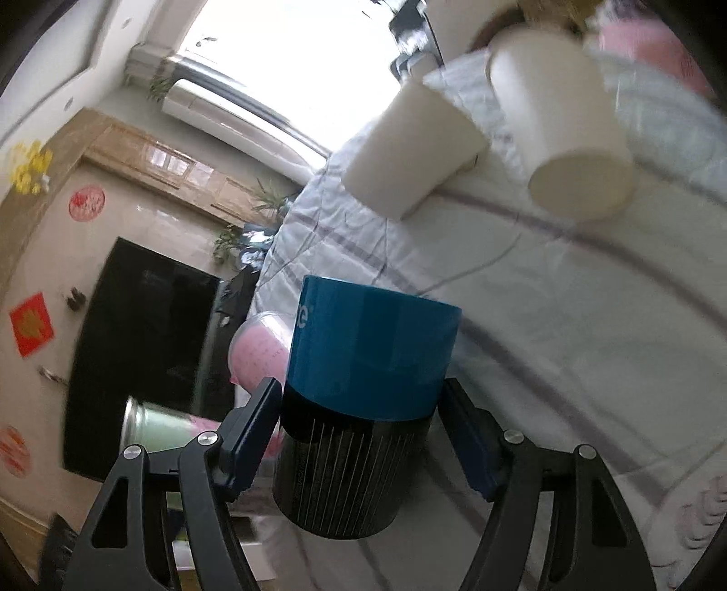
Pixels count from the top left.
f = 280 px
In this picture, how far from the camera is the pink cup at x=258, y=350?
around 17cm
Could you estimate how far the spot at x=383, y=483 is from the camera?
around 9cm
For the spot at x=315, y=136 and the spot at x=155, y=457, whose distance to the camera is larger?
the spot at x=315, y=136
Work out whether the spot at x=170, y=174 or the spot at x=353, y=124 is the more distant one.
the spot at x=353, y=124
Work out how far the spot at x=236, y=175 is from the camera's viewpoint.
around 207cm
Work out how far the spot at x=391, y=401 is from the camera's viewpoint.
around 9cm
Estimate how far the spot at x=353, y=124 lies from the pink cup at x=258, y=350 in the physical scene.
around 280cm
